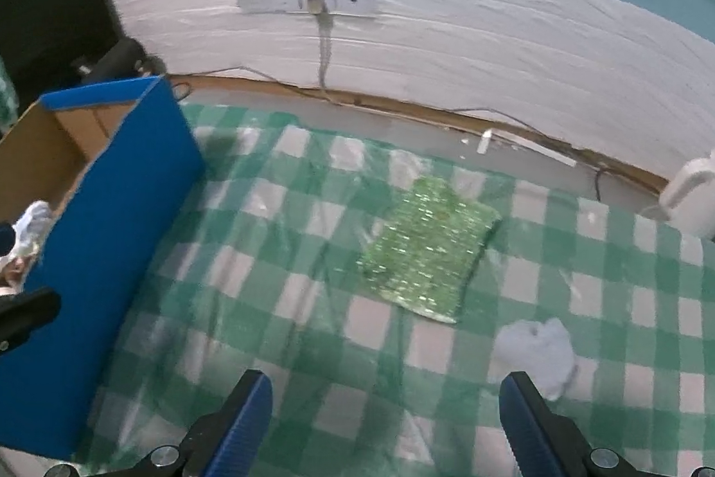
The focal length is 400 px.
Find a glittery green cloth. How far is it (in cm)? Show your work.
Location: (419, 265)
Edges: (385, 226), (473, 266)
Size in the image = sqrt((473 - 385)^2 + (266 - 226)^2) = 97 px
True size: about 7.4 cm
Distance from the camera = focal length * true size / size in the image = 400 * 7.4 / 97 = 30.5 cm
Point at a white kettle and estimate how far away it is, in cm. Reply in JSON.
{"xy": [708, 193], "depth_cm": 55.4}
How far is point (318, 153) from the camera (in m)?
0.335
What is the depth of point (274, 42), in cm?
83.0
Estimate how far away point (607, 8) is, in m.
0.511
